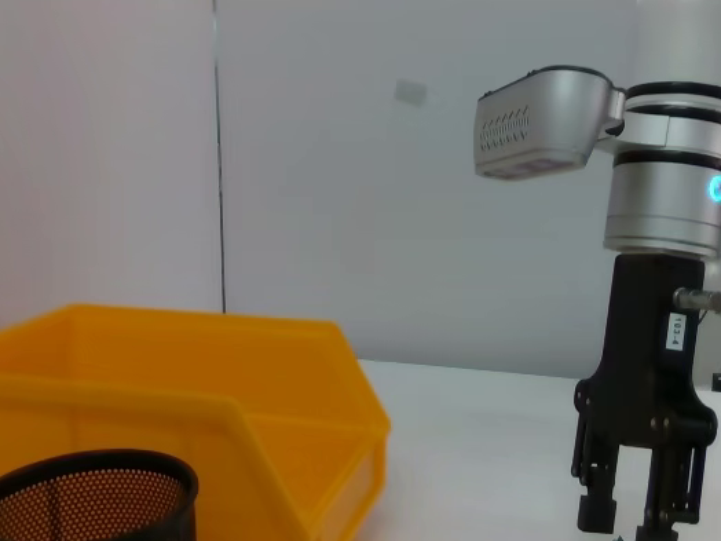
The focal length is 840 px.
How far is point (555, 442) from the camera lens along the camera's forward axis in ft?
2.039

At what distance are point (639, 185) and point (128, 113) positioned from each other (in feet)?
1.465

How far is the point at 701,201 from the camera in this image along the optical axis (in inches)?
14.79

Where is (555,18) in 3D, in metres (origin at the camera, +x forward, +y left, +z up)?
(0.754, -0.175, 0.227)

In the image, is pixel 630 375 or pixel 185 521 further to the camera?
pixel 630 375

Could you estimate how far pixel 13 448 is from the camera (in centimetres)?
40.9

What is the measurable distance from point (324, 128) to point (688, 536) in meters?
0.497

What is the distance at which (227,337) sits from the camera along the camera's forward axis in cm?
50.5

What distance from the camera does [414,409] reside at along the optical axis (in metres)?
0.689

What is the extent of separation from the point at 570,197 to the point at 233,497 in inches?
19.67

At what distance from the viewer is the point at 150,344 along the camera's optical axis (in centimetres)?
51.6

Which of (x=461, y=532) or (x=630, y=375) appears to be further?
(x=461, y=532)

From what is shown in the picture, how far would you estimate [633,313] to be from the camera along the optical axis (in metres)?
0.386

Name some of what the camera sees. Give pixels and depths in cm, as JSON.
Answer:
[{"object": "yellow bin", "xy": [180, 417], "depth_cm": 37.8}, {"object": "white worktop", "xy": [485, 472], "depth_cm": 57.3}]

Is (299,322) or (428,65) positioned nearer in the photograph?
(299,322)

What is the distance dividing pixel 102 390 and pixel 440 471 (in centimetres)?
27.1

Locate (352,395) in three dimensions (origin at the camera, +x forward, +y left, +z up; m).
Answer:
(0.495, 0.004, -0.074)

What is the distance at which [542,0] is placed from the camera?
0.753 meters
